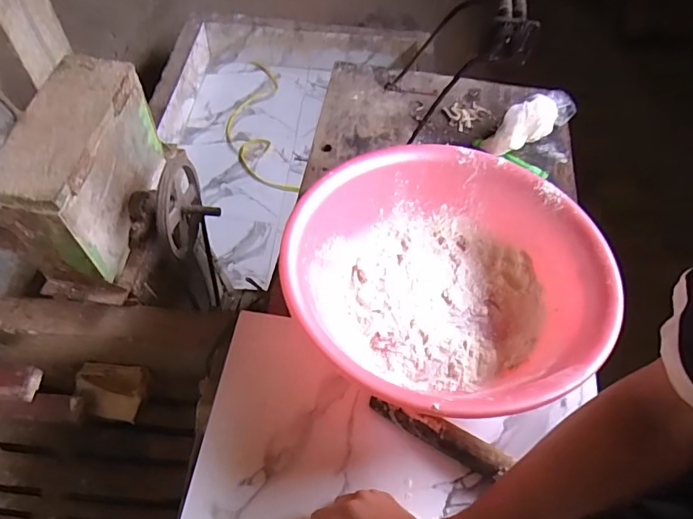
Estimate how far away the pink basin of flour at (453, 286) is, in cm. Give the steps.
Edges: (279, 279), (622, 281)
True size ~ 46.6 cm
Size in the image = sqrt((622 - 279)**2 + (281 - 279)**2) = 343 px
Focal length ~ 470 px
Distance = focal length * true size / size in the image = 470 * 46.6 / 343 = 63.9 cm
